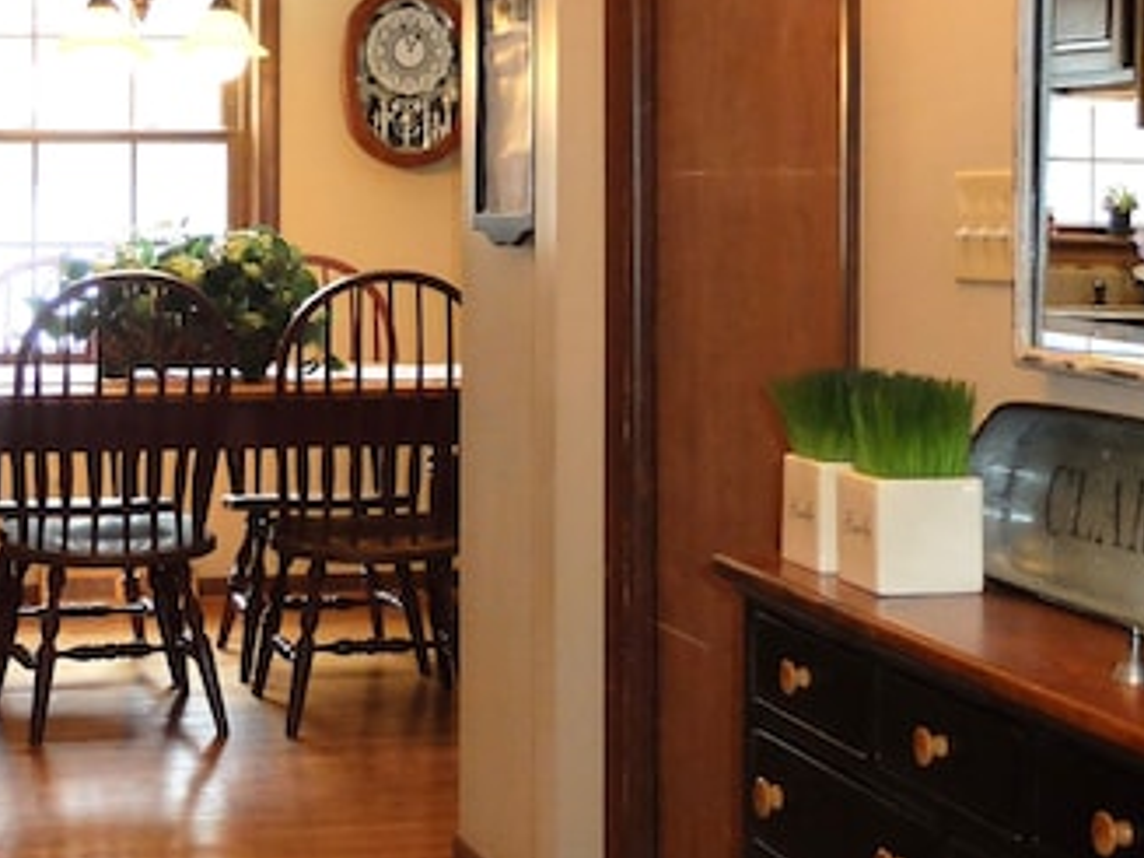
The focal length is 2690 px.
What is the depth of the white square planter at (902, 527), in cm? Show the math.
Edges: (837, 534), (983, 534)
Physical span ≈ 14.5 cm
Span in the image = 983 - 837 = 146 px
Depth = focal length × physical span / span in the image = 2690 × 14.5 / 146 = 267.2 cm
